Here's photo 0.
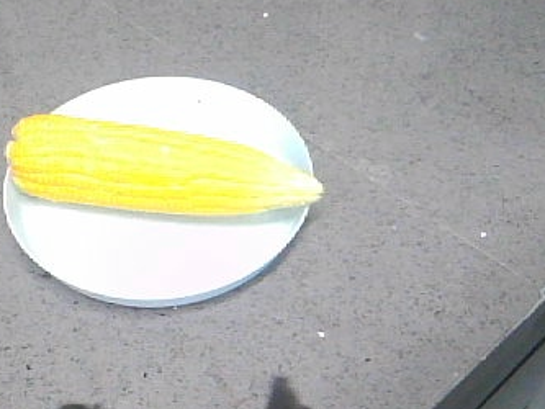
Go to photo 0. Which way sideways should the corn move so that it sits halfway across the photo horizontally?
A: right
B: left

A

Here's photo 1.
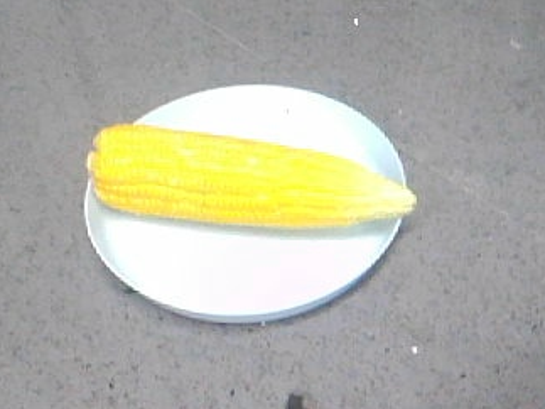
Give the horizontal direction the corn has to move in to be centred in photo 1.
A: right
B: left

A

